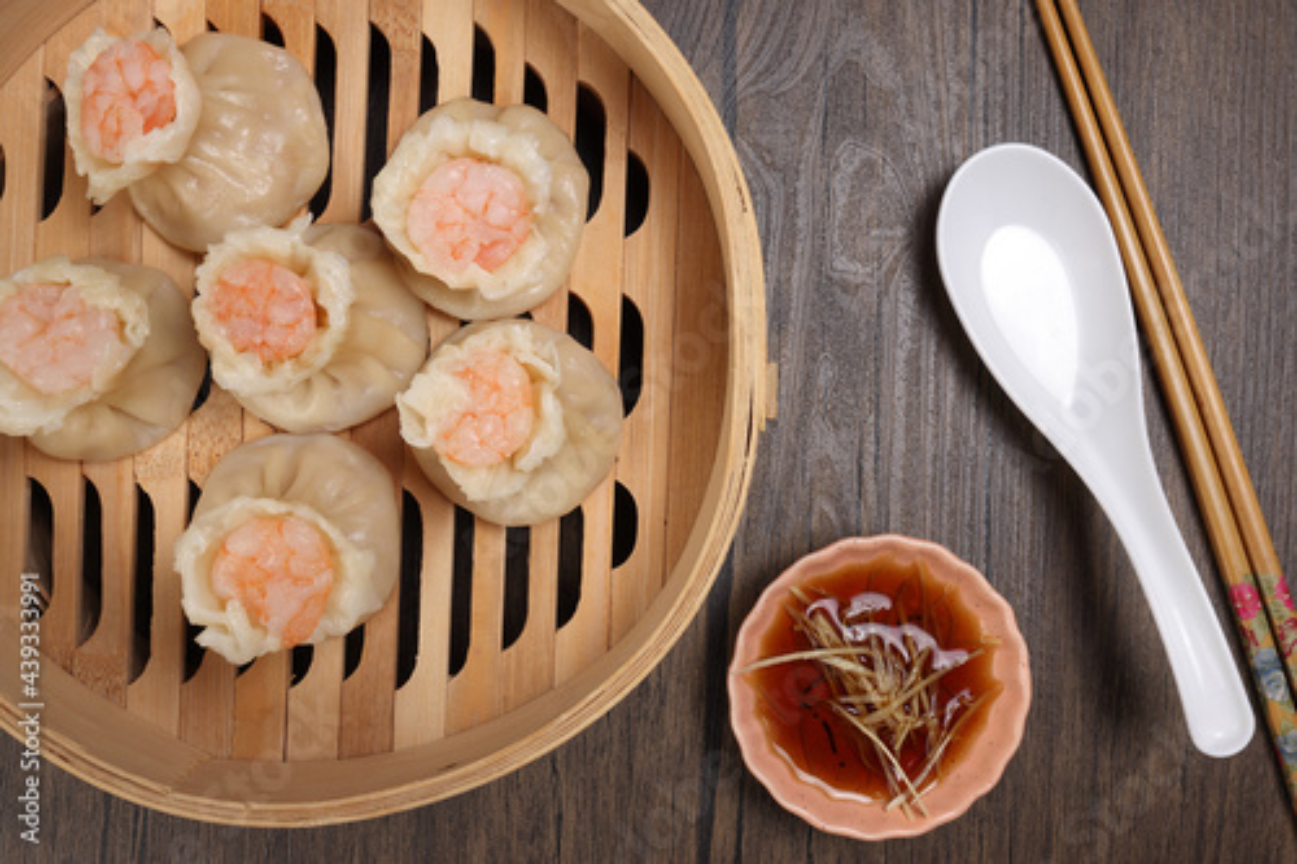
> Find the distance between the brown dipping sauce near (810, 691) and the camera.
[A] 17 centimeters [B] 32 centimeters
B
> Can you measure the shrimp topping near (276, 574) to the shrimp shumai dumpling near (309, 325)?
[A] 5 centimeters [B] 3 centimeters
A
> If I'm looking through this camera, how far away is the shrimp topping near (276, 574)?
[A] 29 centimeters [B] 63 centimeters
A
